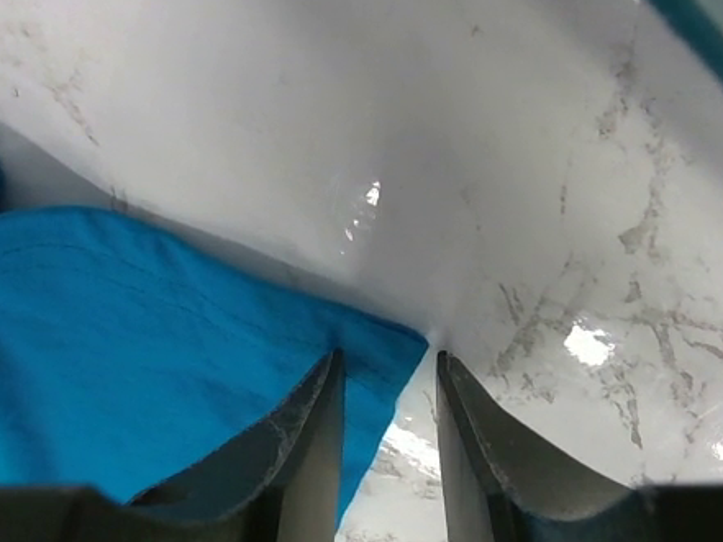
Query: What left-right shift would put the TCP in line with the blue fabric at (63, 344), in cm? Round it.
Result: left 8 cm
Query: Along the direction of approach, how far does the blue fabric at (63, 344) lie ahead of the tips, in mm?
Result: 13 mm
